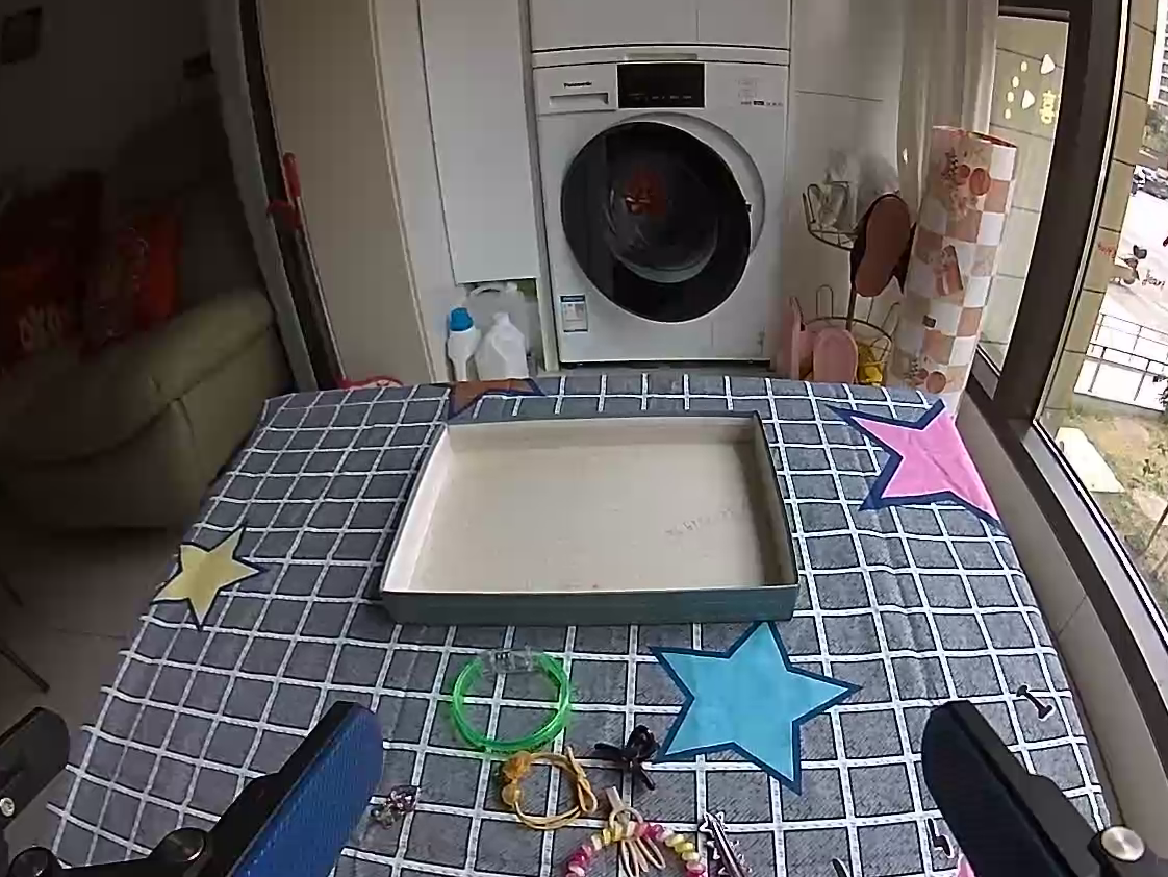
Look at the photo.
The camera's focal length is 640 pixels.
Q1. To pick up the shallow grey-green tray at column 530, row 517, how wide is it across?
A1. ~30.7 centimeters.

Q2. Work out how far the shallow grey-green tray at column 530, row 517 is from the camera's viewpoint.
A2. ~52.1 centimeters.

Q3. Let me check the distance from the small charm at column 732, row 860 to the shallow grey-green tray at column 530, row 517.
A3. ~31.5 centimeters.

